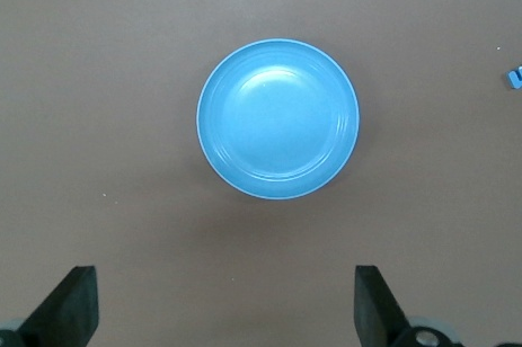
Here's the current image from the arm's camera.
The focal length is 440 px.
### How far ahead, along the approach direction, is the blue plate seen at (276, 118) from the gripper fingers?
39 centimetres

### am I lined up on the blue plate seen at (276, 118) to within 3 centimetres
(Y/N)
N

